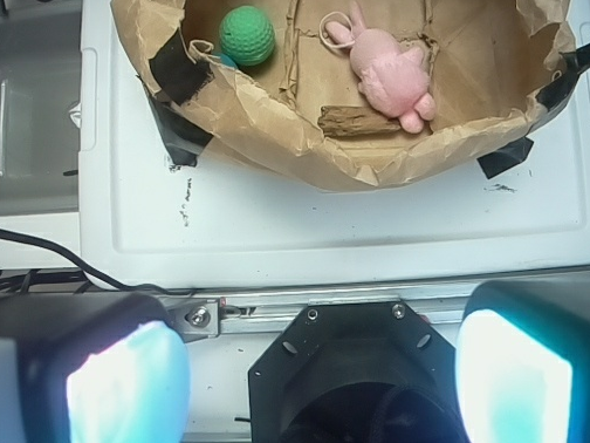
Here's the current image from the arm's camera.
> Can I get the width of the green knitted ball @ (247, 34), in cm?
roughly 3.6cm
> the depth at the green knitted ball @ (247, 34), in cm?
roughly 25.9cm
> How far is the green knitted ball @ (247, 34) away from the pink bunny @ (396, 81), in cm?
roughly 10.5cm
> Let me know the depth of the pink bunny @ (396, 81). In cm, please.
roughly 25.9cm
